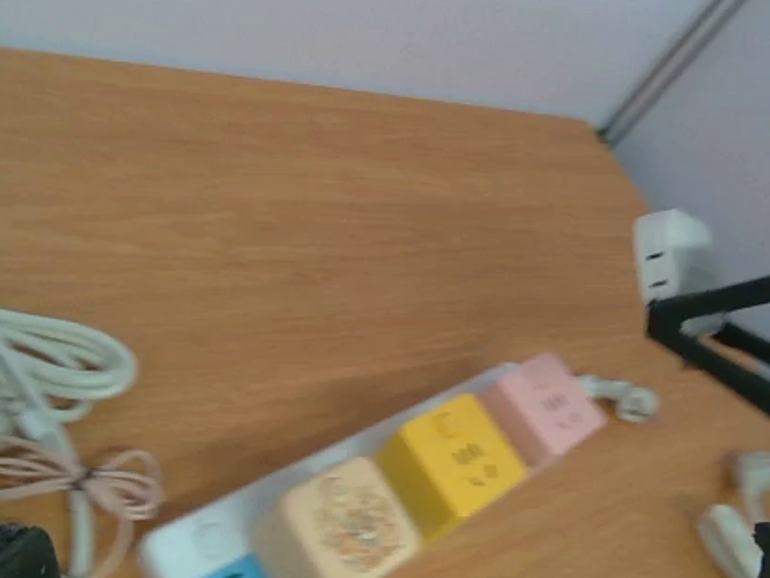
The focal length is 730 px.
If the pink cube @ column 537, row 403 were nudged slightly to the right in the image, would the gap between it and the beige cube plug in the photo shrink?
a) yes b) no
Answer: b
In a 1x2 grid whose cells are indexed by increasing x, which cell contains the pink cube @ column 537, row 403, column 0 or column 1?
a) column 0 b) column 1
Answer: b
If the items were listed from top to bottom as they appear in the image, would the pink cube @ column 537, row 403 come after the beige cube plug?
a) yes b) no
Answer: b
